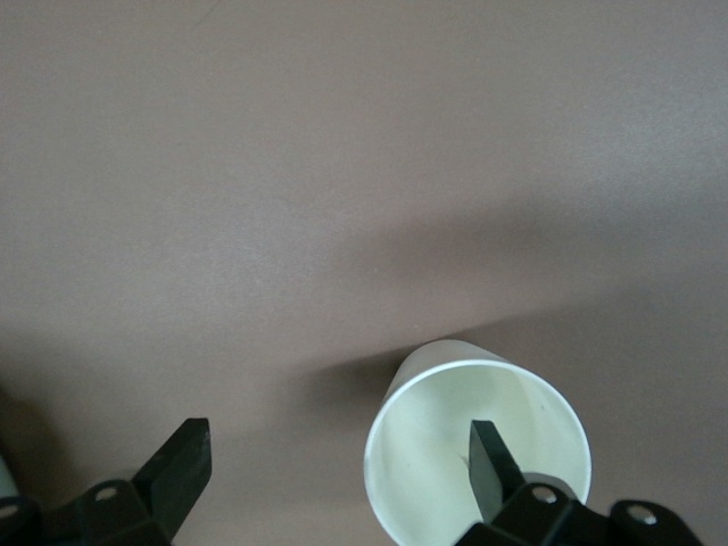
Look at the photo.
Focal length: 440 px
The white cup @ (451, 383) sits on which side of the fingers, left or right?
right

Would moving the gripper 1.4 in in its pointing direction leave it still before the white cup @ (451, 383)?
yes

